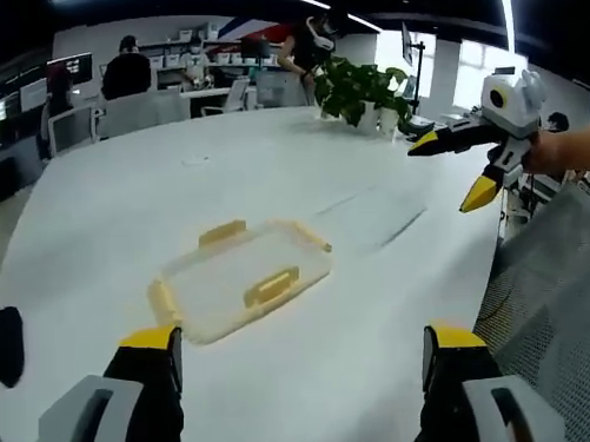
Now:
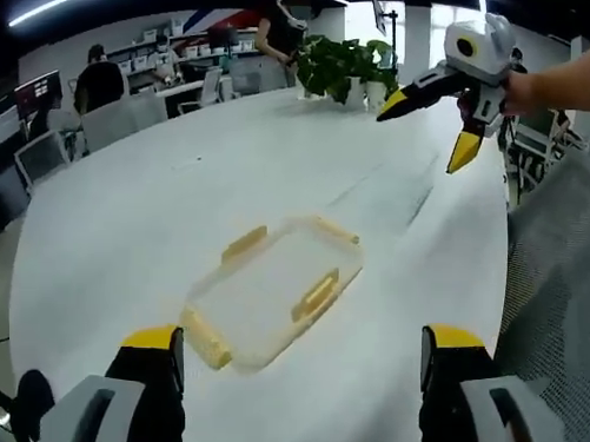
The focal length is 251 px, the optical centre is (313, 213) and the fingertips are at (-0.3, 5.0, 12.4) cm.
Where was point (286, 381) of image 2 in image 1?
[232, 360]
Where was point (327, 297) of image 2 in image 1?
[284, 292]
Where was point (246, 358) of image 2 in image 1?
[196, 332]
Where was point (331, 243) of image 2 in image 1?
[305, 247]
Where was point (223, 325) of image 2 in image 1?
[185, 300]
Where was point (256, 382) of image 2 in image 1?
[199, 354]
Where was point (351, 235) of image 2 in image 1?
[324, 243]
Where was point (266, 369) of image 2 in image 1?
[213, 345]
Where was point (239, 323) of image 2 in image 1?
[199, 300]
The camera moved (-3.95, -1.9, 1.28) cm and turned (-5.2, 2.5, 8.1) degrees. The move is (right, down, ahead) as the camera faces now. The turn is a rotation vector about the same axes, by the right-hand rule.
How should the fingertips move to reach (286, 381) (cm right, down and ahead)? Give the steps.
Match in image 1: (232, 360)
Lens distortion: too large to triangulate
Depth by eye ≈ 16.0 cm
Right of the camera ≈ -2.1 cm
Down from the camera ≈ 12.9 cm
Offset = (right, down, depth) − fingertips = (-2.1, 12.9, 16.0) − (-0.3, 5.0, 12.4) = (-1.8, 7.9, 3.6) cm
Between the fingers? no
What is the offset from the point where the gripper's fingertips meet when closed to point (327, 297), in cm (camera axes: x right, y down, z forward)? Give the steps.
Match in image 1: (284, 292)
Lens distortion: small
With the camera's turn undone = (284, 292) rotated by (5.2, -2.5, -8.1) degrees = (283, 272)
Parallax in x = 283 − 327 = -44 px
Pixels from centre = 283 − 313 = -30 px
Depth = (focal length × move right − pixels from centre × move ahead) / parallax = (251 × (-3.95) − (-30) × 1.28) / (-44) = (-991.45 − (-38.4)) / (-44) = -953.05 / (-44) = 21.7 cm
Right of the camera ≈ 1.3 cm
Down from the camera ≈ 7.6 cm
Offset = (right, down, depth) − fingertips = (1.3, 7.6, 21.7) − (-0.3, 5.0, 12.4) = (1.6, 2.6, 9.3) cm
Between the fingers? no
